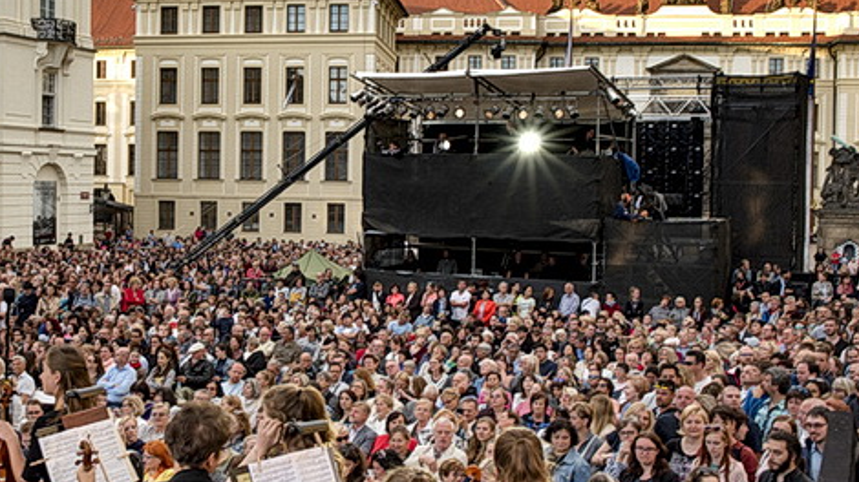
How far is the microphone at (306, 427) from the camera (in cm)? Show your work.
Opposite edges: (286, 425), (331, 427)
Actual size parallel to the image plane ≈ 21.0 cm
Size in the image = √((331 - 286)² + (427 - 425)²) = 45 px
Focal length ≈ 1060 px
Distance from the camera = focal length × actual size / size in the image = 1060 × 21.0 / 45 = 494.7 cm
